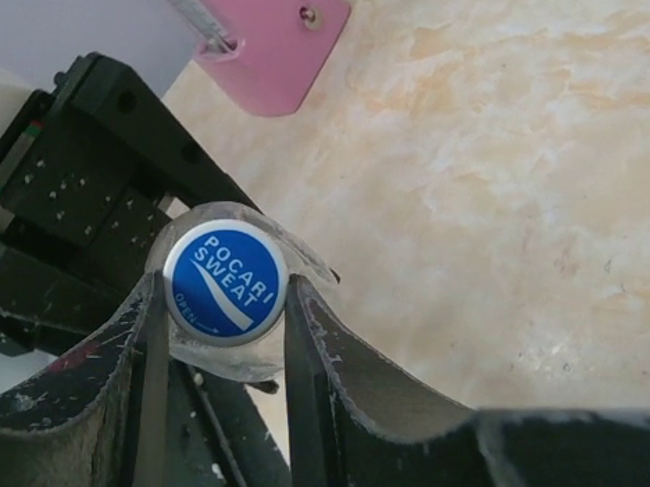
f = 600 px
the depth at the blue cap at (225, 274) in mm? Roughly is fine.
136 mm

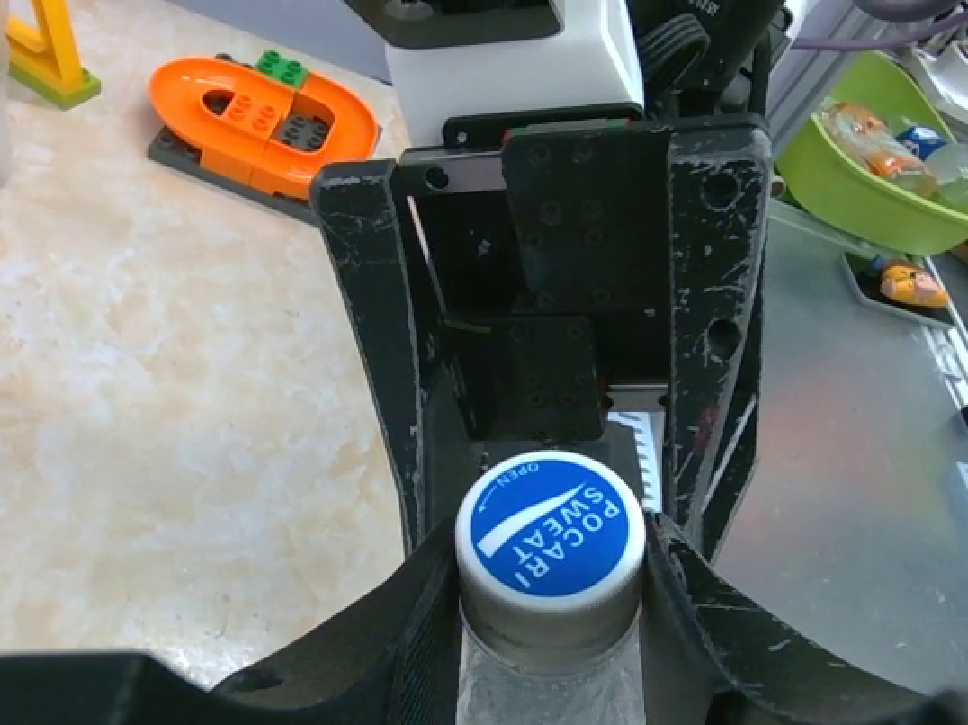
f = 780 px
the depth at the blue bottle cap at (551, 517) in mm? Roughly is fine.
124 mm

